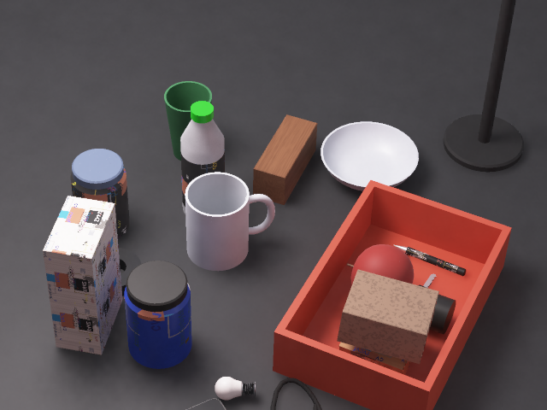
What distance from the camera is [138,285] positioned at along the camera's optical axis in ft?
5.28

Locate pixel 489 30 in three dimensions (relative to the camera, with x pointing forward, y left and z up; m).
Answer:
(2.189, -0.350, 0.284)

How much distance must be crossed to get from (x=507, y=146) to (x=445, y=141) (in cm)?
8.9

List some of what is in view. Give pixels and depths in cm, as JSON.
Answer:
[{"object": "box", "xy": [387, 316], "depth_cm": 161.0}, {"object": "pen", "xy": [432, 260], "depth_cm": 180.2}]

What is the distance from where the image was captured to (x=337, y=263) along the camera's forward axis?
1.76 meters

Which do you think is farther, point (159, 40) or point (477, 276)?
point (159, 40)

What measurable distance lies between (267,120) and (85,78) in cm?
29.6

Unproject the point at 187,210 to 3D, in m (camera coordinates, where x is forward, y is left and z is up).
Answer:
(1.751, 0.112, -0.007)

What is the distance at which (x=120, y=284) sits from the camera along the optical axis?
5.678ft

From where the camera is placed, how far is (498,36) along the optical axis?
183.7cm

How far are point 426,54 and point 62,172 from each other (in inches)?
24.23

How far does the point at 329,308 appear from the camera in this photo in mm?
1749

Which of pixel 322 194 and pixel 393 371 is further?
pixel 322 194

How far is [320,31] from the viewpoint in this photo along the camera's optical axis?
85.69 inches

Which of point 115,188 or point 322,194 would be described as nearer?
point 115,188

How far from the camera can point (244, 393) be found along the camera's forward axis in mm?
1634

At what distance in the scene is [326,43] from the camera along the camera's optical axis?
215.3 cm

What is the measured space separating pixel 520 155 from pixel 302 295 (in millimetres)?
474
